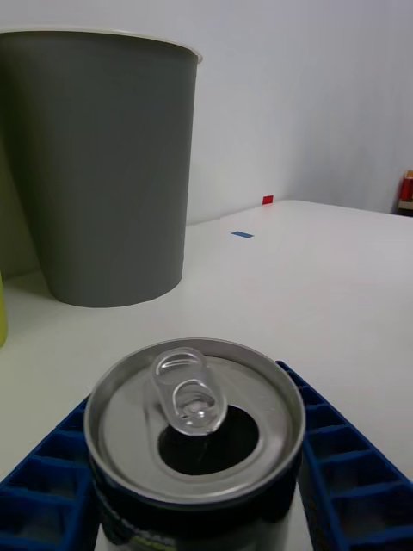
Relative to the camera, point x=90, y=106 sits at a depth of 10 in.
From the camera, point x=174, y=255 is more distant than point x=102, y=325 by 2 in.
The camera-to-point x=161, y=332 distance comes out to 12 in.
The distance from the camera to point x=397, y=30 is 41 in.
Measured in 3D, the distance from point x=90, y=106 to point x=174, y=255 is 6 in.
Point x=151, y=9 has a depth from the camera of 18 in.
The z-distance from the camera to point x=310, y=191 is 36 in.
